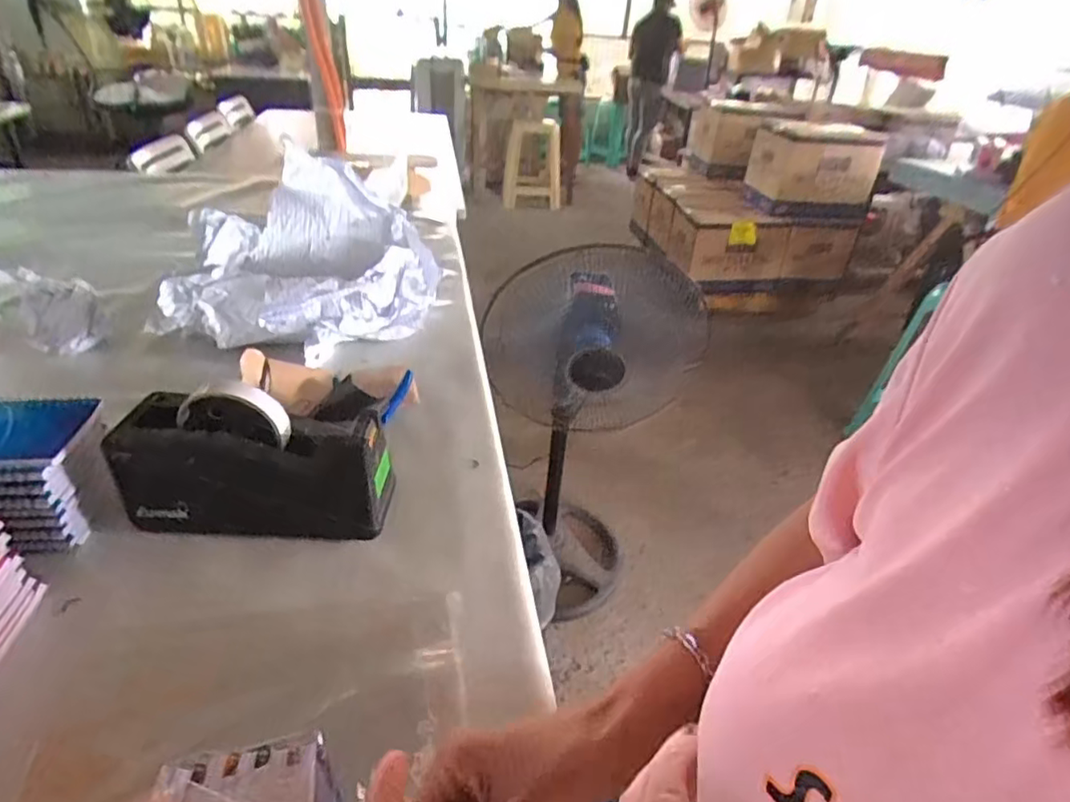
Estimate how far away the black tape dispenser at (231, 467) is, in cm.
50.3
